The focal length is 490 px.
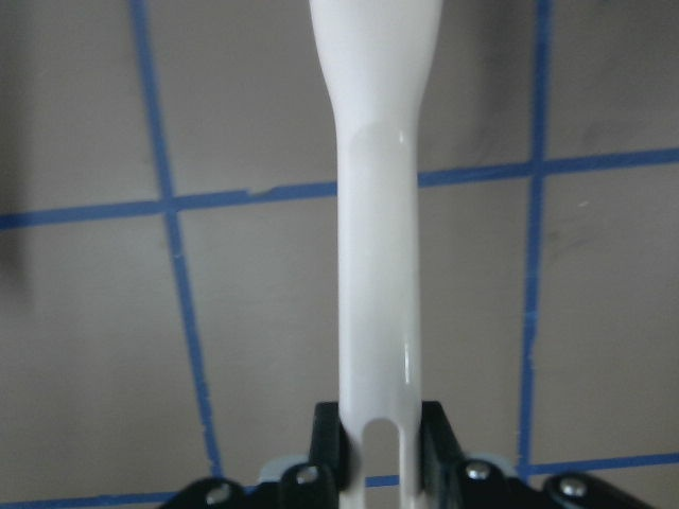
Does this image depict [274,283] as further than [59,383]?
No

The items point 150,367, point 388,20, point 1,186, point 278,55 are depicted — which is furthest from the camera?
point 150,367

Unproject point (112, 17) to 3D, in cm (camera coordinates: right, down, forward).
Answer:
(-14.2, -14.2, 29.7)

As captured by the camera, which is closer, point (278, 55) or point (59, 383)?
point (278, 55)

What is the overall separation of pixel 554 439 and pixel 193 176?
0.33 meters

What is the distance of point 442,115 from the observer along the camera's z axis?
12.29 inches

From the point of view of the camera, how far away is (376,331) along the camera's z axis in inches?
5.48

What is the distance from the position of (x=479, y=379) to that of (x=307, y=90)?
9.47 inches

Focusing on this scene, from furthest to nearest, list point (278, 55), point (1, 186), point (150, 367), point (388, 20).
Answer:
1. point (150, 367)
2. point (1, 186)
3. point (278, 55)
4. point (388, 20)

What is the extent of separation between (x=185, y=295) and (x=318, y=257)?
0.10 metres

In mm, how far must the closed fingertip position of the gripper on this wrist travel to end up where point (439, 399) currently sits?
228

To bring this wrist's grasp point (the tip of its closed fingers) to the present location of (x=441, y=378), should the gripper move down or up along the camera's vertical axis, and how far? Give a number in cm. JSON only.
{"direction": "down", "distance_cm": 3.5}

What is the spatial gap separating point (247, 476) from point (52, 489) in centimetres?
16.5

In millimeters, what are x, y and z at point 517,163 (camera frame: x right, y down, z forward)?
(112, -57, 321)

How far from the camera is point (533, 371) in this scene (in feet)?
1.20

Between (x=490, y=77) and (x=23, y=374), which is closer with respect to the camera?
(x=490, y=77)

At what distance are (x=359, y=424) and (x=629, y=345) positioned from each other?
0.30 metres

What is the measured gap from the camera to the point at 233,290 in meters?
0.35

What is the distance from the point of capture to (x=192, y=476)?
0.40 metres

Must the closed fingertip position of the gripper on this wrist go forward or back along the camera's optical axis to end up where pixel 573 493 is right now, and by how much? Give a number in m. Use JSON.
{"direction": "back", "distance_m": 0.058}

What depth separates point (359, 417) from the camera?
0.14 m

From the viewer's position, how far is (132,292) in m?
0.35

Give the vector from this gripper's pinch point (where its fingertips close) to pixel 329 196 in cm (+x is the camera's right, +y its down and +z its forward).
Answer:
(-2.2, -9.7, 16.9)

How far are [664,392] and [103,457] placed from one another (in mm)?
442

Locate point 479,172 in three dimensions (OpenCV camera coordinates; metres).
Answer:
(0.087, -0.052, 0.323)

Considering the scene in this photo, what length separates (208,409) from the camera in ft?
1.24

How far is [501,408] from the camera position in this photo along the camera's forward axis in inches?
14.77
